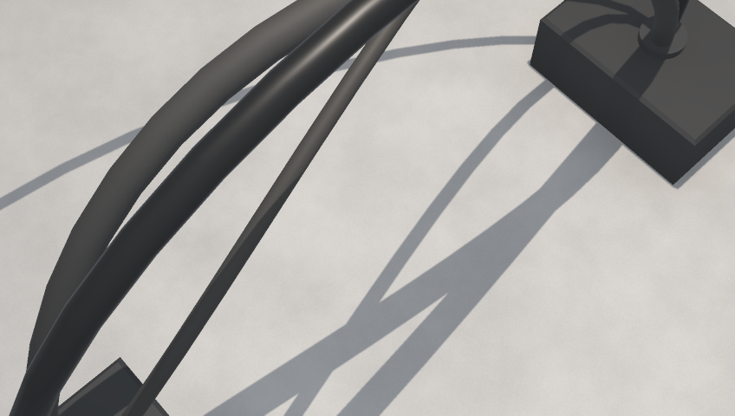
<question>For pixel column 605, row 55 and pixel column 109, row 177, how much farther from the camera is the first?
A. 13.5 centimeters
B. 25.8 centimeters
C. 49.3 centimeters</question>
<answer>B.</answer>
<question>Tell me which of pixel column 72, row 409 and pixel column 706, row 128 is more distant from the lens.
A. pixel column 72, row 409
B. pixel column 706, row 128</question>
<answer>B.</answer>
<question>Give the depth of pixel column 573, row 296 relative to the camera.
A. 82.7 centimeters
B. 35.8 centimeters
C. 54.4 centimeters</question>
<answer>C.</answer>
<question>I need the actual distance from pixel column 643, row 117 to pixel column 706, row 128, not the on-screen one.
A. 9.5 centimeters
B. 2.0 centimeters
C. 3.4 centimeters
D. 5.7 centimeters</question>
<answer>C.</answer>
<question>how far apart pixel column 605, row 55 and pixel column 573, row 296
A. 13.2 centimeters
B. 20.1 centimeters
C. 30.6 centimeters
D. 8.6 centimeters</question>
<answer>A.</answer>
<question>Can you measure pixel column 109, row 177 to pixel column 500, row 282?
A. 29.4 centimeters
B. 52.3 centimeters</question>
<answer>A.</answer>
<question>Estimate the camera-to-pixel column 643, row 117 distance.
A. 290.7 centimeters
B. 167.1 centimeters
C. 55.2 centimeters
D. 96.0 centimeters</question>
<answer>C.</answer>
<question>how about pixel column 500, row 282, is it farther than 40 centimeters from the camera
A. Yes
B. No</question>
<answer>A.</answer>
